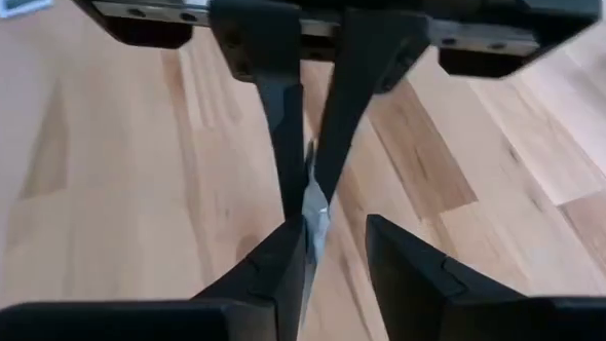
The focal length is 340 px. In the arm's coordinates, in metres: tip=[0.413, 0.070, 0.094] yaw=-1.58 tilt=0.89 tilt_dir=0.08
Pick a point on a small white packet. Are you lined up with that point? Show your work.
Small white packet: at (20, 4)
Going straight down, the gripper lands at: (342, 287)
Error right in the image ≈ -0.310 m
Error up in the image ≈ 0.270 m
Image right, in the arm's axes = (cos(yaw), sin(yaw)) = (cos(-1.58), sin(-1.58)) = (-0.009, -1.000)
Image up, in the arm's axes = (-sin(yaw), cos(yaw)) = (1.000, -0.009)
Move = error right * image right + error up * image up = -0.310 * (-0.009, -1.000) + 0.270 * (1.000, -0.009) = (0.273, 0.308) m
Goal = tip + move = (0.413, 0.070) + (0.273, 0.308) = (0.686, 0.378) m
Distance to move = sqrt(0.273^2 + 0.308^2) = 0.412 m
Lined up (within 0.02 m)? 0.412 >= 0.02, so no
